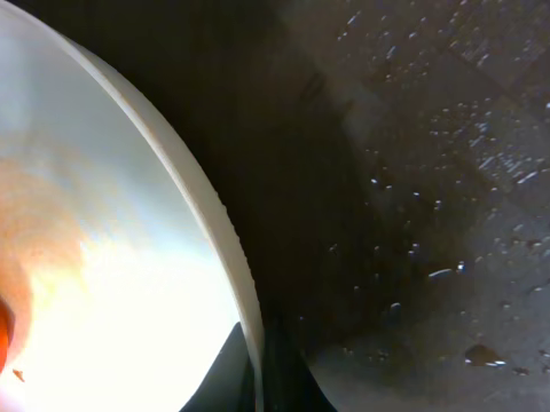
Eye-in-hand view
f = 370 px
Q: Which one is closer to the lens, pixel x=205, y=334 or pixel x=406, y=195, in this image?
A: That's pixel x=406, y=195.
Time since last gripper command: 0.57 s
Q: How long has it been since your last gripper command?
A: It has been 0.57 s since my last gripper command.
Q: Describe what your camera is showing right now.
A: A pale, round-edged object like a plate or bowl fills the left side, with a bright glare and a bit of red-orange at the far left. The rest of the view is a dark, shiny surface scattered with droplets. Dark tips, probably your gripper's, poke in at the bottom edge.
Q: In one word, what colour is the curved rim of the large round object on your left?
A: White
Q: between pixel x=422, y=203 and the plate near x=126, y=263 which is further from camera
A: The plate near x=126, y=263 is farther.
Q: what is distance of pixel x=293, y=18 to the camera
A: Pixel x=293, y=18 sits about 8.2 centimeters away.
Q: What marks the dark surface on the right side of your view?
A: Scattered shiny droplets
